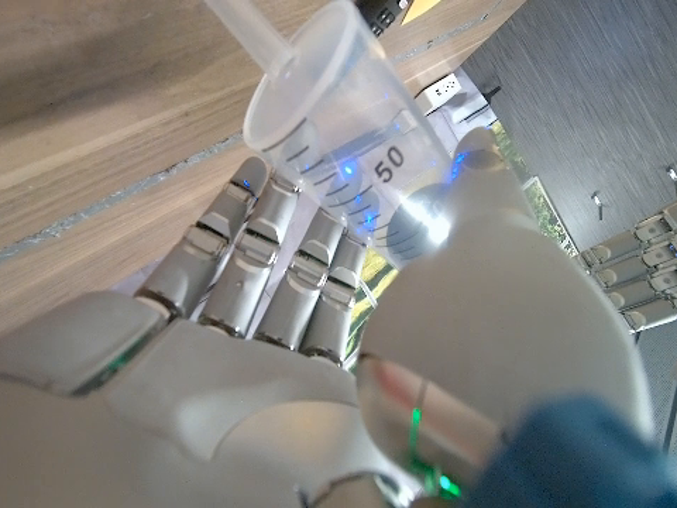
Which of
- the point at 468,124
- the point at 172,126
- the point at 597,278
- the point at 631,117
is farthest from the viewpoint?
the point at 631,117

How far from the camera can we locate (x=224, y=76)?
0.216 meters

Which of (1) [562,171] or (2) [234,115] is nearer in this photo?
(2) [234,115]

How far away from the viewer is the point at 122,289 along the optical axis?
1.477 feet

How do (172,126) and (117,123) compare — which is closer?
(117,123)

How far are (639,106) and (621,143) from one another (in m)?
0.140

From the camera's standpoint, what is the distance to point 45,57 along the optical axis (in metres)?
0.124

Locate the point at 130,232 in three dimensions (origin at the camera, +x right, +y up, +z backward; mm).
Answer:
(-225, 22, -327)

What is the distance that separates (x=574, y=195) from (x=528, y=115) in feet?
1.477

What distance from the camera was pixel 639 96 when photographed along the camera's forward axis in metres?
1.380

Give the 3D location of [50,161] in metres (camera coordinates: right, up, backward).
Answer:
(-0.164, 0.048, -0.170)

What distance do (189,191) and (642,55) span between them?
5.788 feet

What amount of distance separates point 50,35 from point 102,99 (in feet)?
0.144

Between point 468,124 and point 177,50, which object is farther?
point 468,124

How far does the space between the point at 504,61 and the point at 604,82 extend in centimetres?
40.5

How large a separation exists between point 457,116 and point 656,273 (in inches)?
26.00

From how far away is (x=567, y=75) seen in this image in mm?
1472

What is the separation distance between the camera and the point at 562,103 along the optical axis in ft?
5.029

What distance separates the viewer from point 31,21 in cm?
11.1

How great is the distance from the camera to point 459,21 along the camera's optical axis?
1.604 ft

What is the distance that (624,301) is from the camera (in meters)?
0.297

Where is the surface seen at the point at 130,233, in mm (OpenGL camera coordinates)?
(-228, 20, -330)

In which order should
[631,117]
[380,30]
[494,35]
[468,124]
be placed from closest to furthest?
[380,30] → [468,124] → [631,117] → [494,35]
